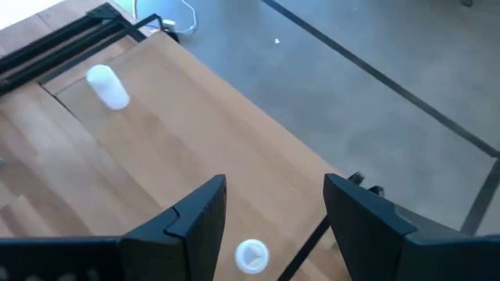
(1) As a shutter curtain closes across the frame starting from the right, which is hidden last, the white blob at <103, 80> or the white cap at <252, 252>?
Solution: the white blob
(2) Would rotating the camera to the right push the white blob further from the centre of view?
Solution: yes
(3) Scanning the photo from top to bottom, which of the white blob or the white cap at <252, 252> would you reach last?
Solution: the white cap
